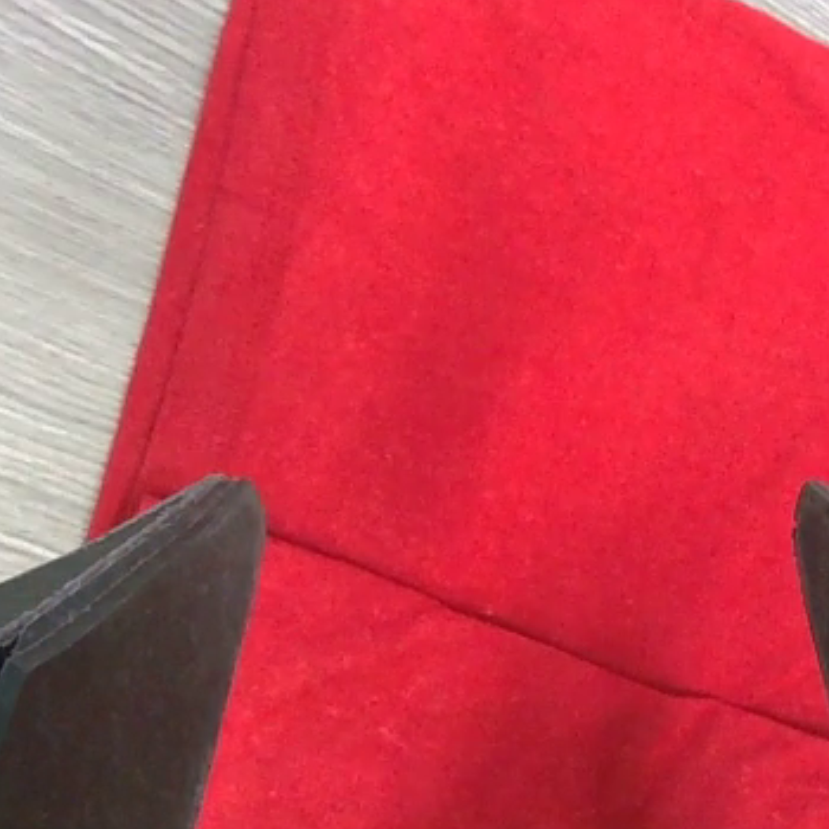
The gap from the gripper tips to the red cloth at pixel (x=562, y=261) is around 0.186 meters.
